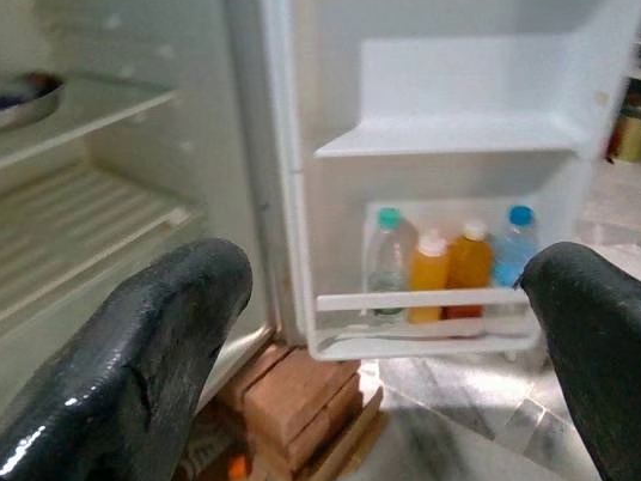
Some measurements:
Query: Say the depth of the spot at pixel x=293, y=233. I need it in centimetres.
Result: 60.3
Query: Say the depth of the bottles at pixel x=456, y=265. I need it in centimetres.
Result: 65.1
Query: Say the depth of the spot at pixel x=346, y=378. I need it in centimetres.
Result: 84.6
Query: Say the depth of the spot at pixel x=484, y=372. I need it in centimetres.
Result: 100.3
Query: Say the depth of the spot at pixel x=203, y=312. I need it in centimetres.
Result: 8.3
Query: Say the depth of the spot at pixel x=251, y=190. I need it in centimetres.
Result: 63.2
